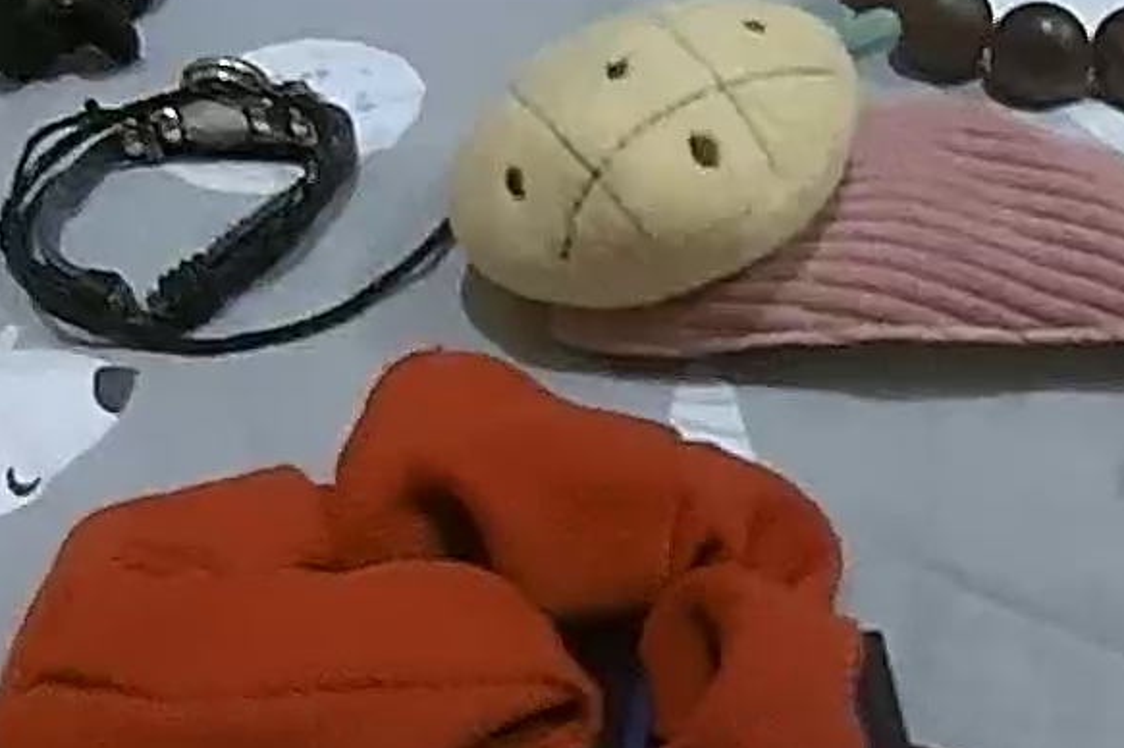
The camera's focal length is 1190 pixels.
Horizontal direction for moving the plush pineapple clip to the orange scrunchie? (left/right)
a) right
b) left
b
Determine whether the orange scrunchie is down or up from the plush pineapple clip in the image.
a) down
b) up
a
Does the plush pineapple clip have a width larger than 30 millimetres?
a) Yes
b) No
a
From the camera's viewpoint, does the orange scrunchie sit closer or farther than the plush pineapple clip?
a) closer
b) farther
a
